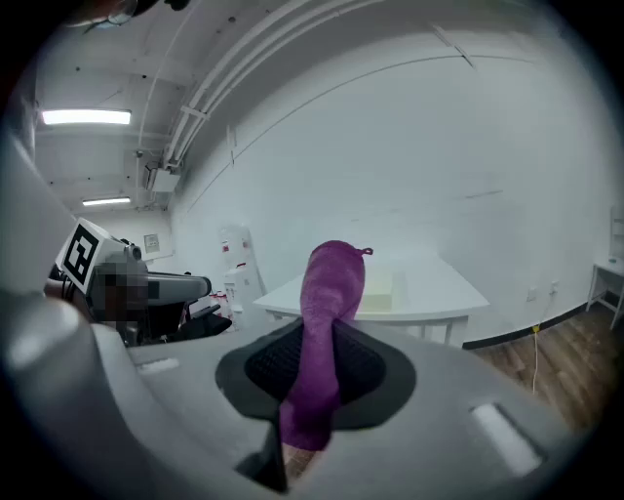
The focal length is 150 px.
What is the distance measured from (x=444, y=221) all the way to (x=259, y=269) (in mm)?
1666

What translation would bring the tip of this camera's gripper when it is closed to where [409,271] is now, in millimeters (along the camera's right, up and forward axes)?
(479, -73, 531)

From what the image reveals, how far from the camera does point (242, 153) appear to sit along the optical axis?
1.514 metres

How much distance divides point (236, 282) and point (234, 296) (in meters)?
0.166

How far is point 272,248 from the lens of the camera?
1.420m

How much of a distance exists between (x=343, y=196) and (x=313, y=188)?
260mm

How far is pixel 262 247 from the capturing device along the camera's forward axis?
1.495m

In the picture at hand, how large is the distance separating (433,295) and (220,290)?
8.837ft

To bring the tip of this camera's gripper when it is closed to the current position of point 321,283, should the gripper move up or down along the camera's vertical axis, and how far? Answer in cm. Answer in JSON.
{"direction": "up", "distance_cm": 2.5}

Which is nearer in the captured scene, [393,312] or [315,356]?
[315,356]

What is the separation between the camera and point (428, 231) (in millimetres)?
758

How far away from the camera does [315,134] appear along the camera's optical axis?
103.3 centimetres

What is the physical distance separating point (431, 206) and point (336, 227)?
64.0cm

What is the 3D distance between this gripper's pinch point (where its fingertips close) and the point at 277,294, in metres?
0.705

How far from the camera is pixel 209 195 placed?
6.696 ft

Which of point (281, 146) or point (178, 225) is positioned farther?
point (178, 225)

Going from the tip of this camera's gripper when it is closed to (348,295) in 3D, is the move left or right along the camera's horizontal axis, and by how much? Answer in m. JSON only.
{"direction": "right", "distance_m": 0.035}

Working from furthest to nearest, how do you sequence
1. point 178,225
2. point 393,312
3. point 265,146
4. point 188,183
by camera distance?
1. point 178,225
2. point 188,183
3. point 265,146
4. point 393,312

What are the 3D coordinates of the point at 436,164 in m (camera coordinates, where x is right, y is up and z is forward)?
(0.758, 0.498, 0.671)

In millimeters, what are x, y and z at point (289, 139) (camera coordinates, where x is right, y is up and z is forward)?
(-210, 973, 1161)

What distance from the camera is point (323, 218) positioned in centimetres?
110.6

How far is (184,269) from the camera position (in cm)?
340.9

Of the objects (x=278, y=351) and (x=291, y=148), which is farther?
(x=291, y=148)

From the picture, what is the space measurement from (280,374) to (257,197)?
159.1 centimetres

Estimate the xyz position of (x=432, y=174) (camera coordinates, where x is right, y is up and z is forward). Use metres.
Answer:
(0.731, 0.436, 0.695)

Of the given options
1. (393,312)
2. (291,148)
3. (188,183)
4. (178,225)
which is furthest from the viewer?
(178,225)

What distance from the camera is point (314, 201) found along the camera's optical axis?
1.124 metres
